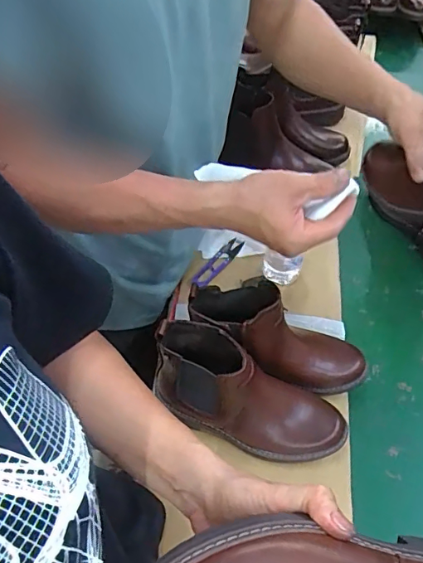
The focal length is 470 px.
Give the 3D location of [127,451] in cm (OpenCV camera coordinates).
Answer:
(-6.7, 13.6, 36.6)

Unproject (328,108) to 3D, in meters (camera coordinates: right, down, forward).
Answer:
(0.220, -0.320, 0.923)

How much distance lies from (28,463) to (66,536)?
42 millimetres

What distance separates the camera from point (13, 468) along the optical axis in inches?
8.38

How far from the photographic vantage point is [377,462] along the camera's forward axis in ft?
1.96

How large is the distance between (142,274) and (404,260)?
0.47m

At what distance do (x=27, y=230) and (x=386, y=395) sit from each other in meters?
0.54

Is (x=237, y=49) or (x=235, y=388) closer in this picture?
(x=235, y=388)

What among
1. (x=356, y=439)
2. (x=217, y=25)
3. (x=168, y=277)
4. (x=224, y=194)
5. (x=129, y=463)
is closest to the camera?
(x=129, y=463)

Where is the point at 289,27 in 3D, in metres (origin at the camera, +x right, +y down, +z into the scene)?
(0.101, -0.320, 0.641)

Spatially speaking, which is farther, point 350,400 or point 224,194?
point 350,400

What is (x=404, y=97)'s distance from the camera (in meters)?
0.59

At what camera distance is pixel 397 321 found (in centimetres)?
72.3

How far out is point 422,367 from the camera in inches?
26.38

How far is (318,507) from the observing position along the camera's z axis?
284 mm

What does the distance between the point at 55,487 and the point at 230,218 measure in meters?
0.29

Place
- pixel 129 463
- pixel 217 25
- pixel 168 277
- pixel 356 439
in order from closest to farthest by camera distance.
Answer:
pixel 129 463
pixel 217 25
pixel 356 439
pixel 168 277

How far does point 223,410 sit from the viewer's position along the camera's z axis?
516mm

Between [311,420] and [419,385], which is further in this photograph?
[419,385]

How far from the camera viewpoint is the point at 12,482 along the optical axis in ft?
0.69

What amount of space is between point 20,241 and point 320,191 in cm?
28.0

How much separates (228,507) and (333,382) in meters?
0.32

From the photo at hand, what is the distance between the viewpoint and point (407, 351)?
2.256 feet
